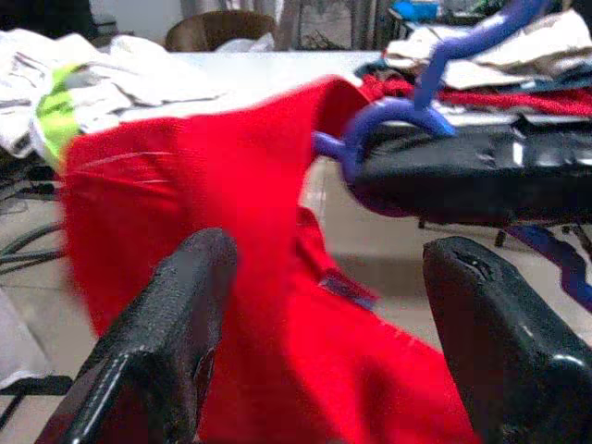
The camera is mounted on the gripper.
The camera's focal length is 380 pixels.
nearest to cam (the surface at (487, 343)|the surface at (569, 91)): the surface at (487, 343)
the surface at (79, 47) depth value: 86.0cm
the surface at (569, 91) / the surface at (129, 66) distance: 81.2cm
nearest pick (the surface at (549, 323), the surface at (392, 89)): the surface at (549, 323)
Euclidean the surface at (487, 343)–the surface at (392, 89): 67.0cm
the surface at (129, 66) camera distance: 71.1cm
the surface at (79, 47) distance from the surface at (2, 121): 31.3cm
